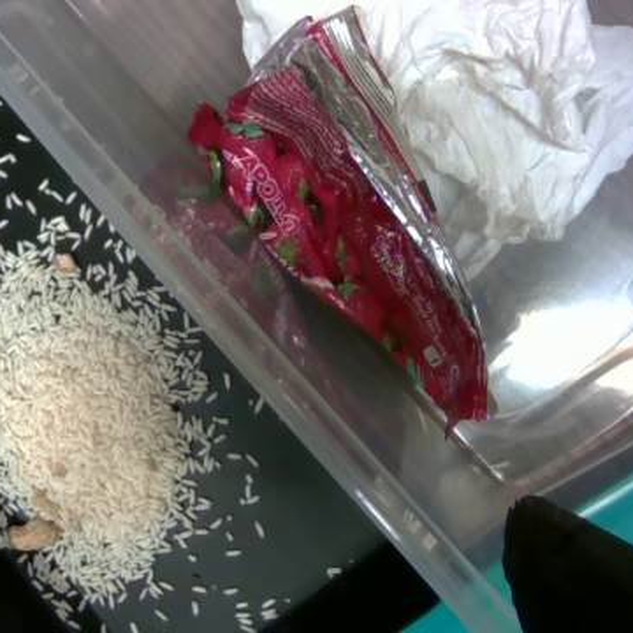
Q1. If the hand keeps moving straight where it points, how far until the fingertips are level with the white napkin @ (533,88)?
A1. Approx. 10.5 cm.

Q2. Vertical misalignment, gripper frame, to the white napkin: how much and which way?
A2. Up: 6.0 cm.

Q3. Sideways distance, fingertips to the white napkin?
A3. Right: 8.6 cm.

